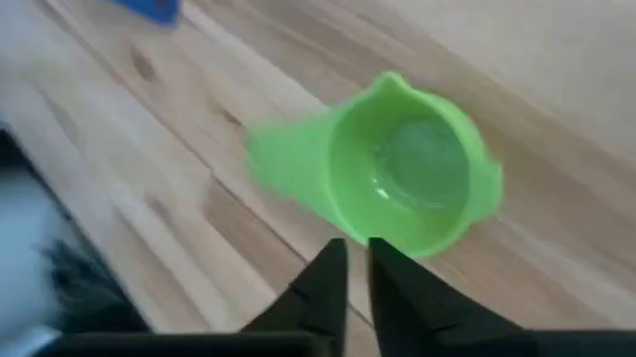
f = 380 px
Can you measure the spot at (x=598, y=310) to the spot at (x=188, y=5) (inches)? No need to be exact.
11 inches
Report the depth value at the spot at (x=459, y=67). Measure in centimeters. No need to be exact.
15 centimeters
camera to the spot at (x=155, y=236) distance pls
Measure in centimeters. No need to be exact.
34 centimeters
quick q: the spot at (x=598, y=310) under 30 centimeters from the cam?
yes
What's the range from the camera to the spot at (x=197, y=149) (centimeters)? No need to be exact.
27 centimeters
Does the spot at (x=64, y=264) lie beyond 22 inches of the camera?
no
